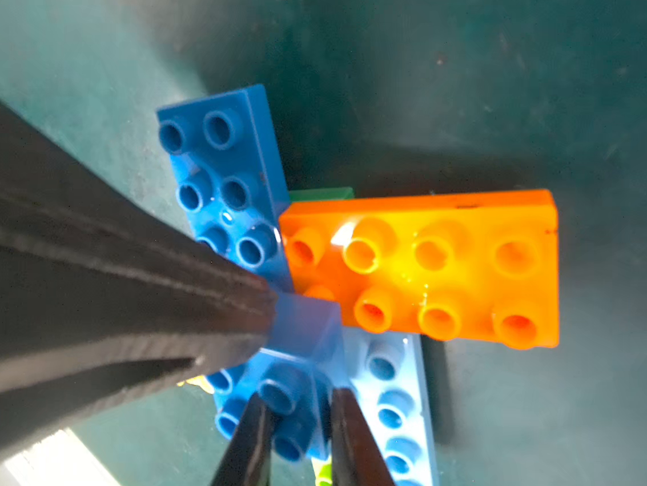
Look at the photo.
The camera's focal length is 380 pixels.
- In the wrist camera's image, what's the vertical gap between the orange brick at [430, 269] and the gripper's pointing direction?
- 1.4in up
- Please estimate how far the light blue brick at [393, 411] lies ahead of the gripper tips along its pointing axis.
- 0.5in
- How far am I from the square blue brick at [307, 329], measured at the fingertips?
- 0.9in
- The dark blue brick at [221, 168] — how far ahead of the fingertips along the approach axis?
- 1.4in
- How far must you still advance to be level with the orange brick at [430, 269]?
- 0.4in
